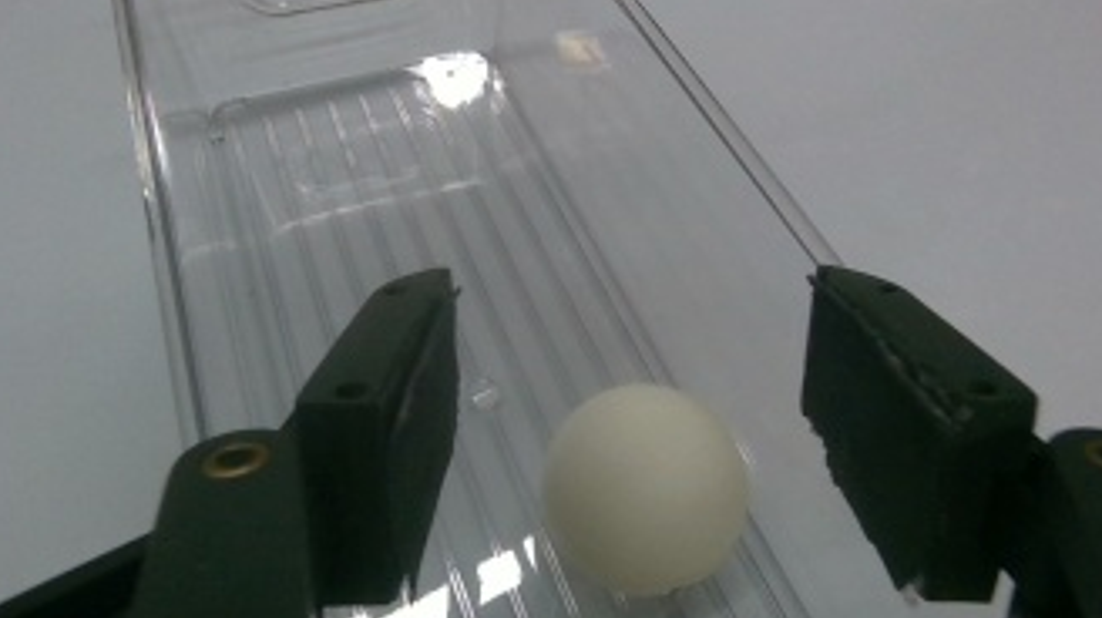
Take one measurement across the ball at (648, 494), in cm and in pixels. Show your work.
Actual size ≈ 4.0 cm
Edge pixels: (648, 384), (648, 596)
Size in pixels = 596 - 384 = 212 px
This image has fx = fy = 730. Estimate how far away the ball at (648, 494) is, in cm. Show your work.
Distance from the camera = focal length · actual size / size in pixels = 730 · 4.0 / 212 = 13.8 cm
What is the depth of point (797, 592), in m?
0.160
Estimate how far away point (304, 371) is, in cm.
18.1
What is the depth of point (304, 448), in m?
0.074
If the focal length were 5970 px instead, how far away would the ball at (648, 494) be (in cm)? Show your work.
Distance from the camera = focal length · actual size / size in pixels = 5970 · 4.0 / 212 = 112.6 cm
